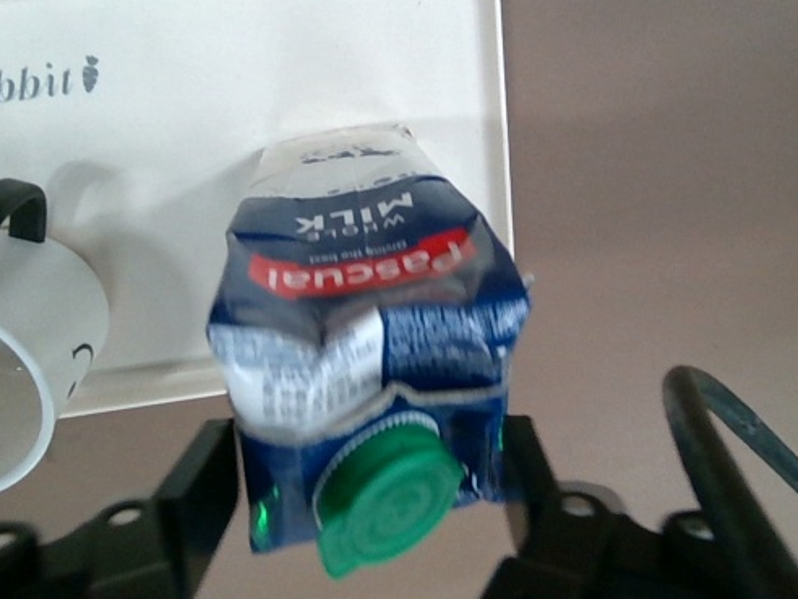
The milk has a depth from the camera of 13.1 centimeters.
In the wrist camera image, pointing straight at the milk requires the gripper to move up.
